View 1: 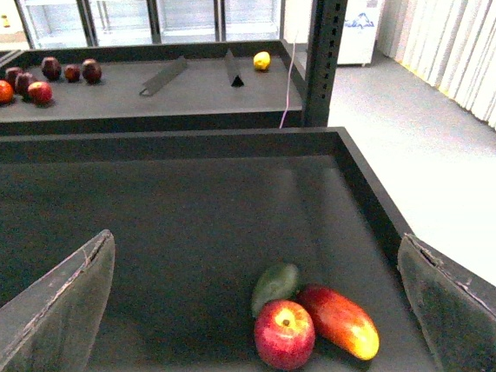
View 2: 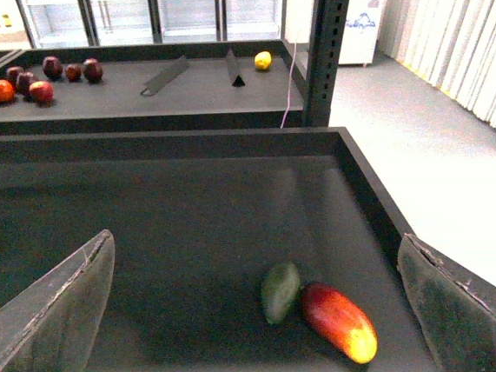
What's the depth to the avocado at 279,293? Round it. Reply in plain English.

I'd estimate 50 cm.

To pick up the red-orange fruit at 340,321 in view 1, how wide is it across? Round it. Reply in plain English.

Roughly 6 cm.

